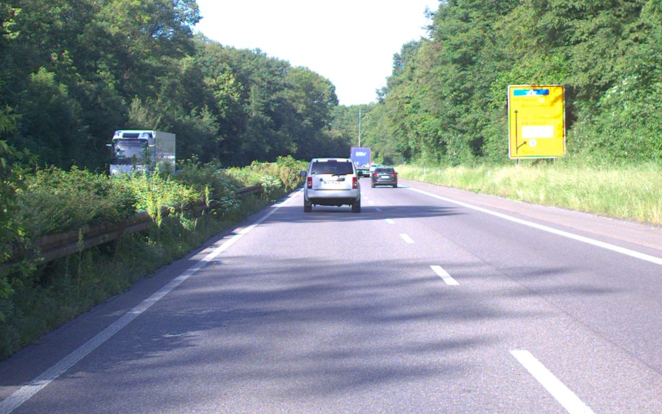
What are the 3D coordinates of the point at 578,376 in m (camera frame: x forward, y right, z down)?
(12.48, 1.79, 1.22)

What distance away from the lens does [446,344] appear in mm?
14706

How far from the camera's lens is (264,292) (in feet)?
67.1

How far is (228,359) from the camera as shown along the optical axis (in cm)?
1357

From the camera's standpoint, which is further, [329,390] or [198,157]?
[198,157]

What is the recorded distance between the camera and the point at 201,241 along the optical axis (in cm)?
3073

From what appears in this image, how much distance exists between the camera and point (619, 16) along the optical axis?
77.9 meters

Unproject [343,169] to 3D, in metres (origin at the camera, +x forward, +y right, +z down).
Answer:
(54.27, 0.39, -1.17)

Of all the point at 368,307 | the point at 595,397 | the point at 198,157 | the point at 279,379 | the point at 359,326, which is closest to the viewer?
the point at 595,397

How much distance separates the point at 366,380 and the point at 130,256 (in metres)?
11.4

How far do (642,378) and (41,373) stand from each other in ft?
14.2

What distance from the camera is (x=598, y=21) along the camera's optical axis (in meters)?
79.5

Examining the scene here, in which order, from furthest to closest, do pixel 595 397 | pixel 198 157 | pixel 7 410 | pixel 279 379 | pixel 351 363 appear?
pixel 198 157
pixel 351 363
pixel 279 379
pixel 595 397
pixel 7 410

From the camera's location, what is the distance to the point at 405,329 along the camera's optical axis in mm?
16067

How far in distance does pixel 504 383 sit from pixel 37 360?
3.74 metres

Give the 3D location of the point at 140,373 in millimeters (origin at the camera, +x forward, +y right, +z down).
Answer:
(12608, -1385, 1202)

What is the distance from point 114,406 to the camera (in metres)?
10.9

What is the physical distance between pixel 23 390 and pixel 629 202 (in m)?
41.1

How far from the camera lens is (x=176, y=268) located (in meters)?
24.6

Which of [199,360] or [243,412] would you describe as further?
[199,360]

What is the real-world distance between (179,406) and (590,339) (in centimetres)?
531

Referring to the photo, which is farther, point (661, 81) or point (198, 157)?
point (661, 81)

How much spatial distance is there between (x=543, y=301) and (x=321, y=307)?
2.72 metres
